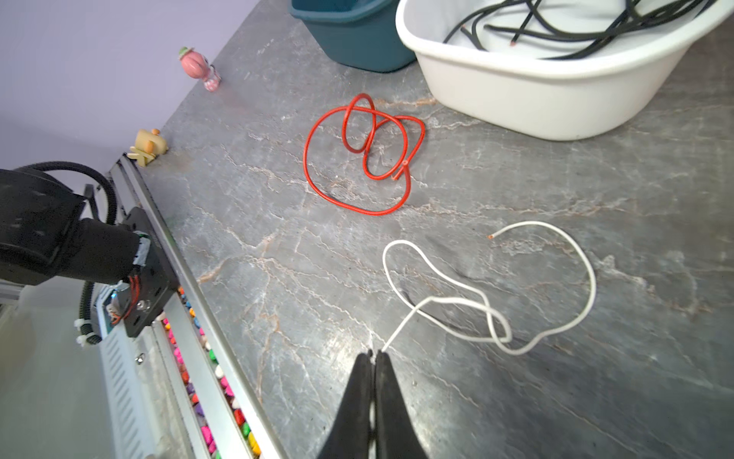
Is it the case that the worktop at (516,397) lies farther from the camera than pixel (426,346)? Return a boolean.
False
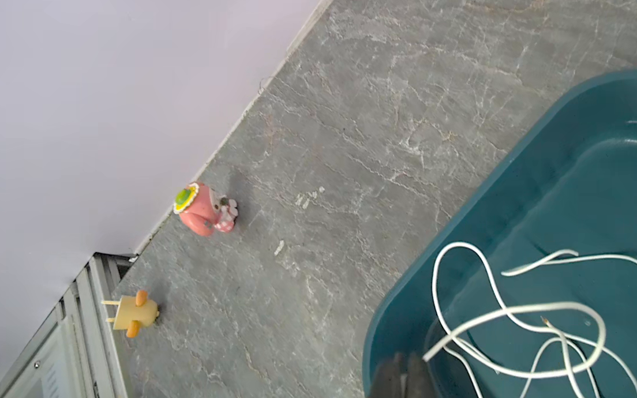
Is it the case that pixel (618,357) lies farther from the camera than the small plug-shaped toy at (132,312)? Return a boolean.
False
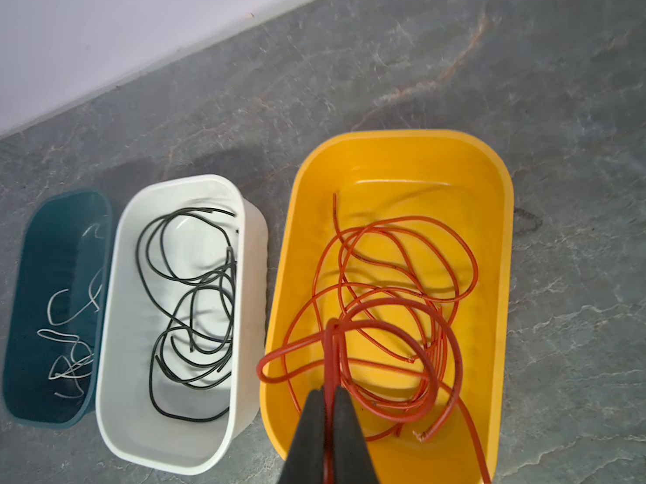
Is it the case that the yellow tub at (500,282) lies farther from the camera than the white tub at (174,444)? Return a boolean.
False
